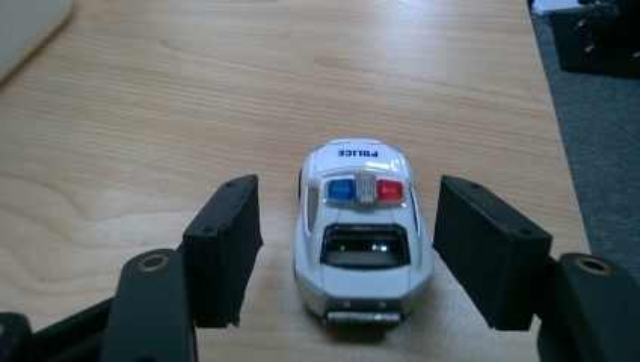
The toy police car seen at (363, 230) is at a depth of 9.0 cm.
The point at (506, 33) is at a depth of 18.2 cm.
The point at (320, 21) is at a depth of 19.2 cm.
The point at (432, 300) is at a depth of 11.1 cm.
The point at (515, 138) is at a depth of 14.5 cm.
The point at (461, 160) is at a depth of 14.0 cm.
